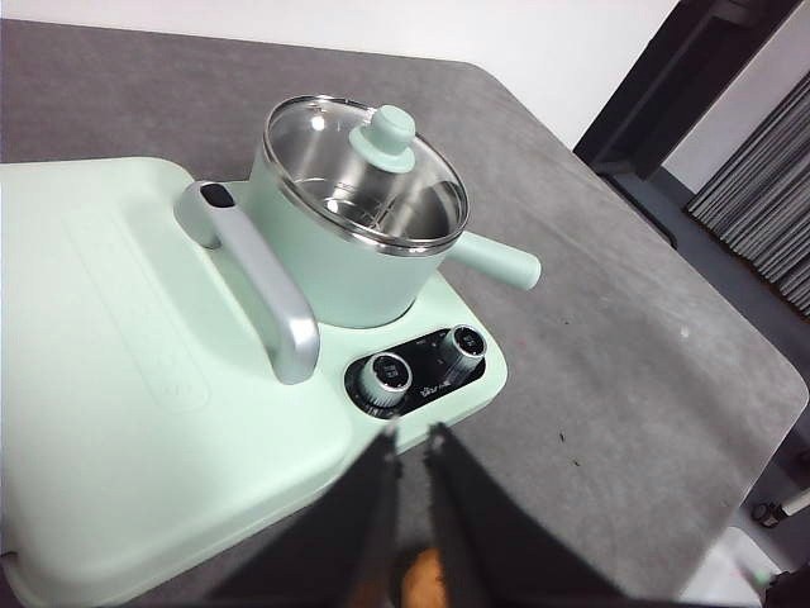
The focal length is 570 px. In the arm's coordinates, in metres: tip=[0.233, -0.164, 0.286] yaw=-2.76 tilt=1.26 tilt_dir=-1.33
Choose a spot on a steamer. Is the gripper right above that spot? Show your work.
Steamer: pixel (343, 260)
Going straight down, the gripper lands: below the picture
Error right in the picture ≈ 0.002 m
Error up in the picture ≈ 0.225 m
Picture right, in the arm's axes = (cos(yaw), sin(yaw)) = (cos(-2.76), sin(-2.76)) = (-0.928, -0.372)
Picture up, in the arm's axes = (-sin(yaw), cos(yaw)) = (0.372, -0.928)
Move = error right * picture right + error up * picture up = 0.002 * (-0.928, -0.372) + 0.225 * (0.372, -0.928) = (0.082, -0.210) m
Goal = tip + move = (0.233, -0.164) + (0.082, -0.210) = (0.315, -0.374) m
Length of the move = sqrt(0.082^2 + (-0.210)^2) = 0.225 m
Lined up (within 0.02 m)? 0.225 >= 0.02, so no
